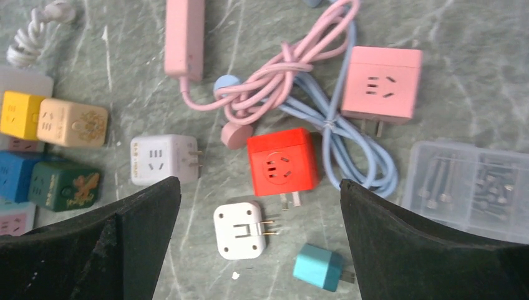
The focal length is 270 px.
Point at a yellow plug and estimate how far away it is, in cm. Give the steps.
Location: (20, 106)
Endpoints: (17, 137), (25, 94)
Size in the image = √((25 − 17)² + (137 − 94)²) = 44 px
Real size ≈ 5.7 cm
Distance = focal length × real size / size in the image = 270 × 5.7 / 44 = 35.0 cm
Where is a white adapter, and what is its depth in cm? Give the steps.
Location: (164, 154)
Endpoints: (131, 161), (198, 157)
Size in the image = √((198 − 131)² + (161 − 157)²) = 67 px
Real size ≈ 7.5 cm
Distance = focal length × real size / size in the image = 270 × 7.5 / 67 = 30.2 cm
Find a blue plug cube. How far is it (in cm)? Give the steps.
Location: (318, 265)
Endpoints: (296, 260), (340, 274)
Size in the image = √((340 − 296)² + (274 − 260)²) = 46 px
Real size ≈ 4.5 cm
Distance = focal length × real size / size in the image = 270 × 4.5 / 46 = 26.4 cm
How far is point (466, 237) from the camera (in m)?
0.070
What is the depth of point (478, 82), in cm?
26.5
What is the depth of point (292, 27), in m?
0.319
